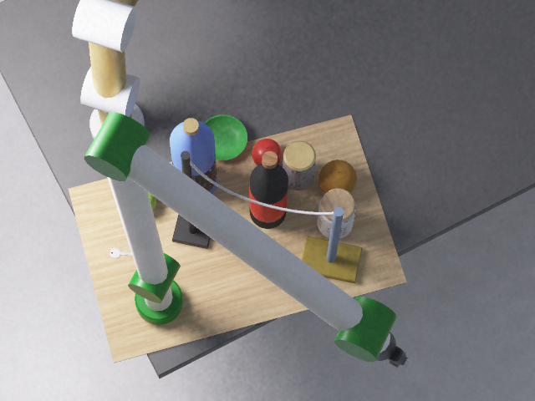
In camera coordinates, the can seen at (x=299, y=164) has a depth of 3.12 m.
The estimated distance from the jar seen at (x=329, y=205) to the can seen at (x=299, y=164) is 0.10 m.
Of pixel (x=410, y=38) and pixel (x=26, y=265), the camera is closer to pixel (x=410, y=38).
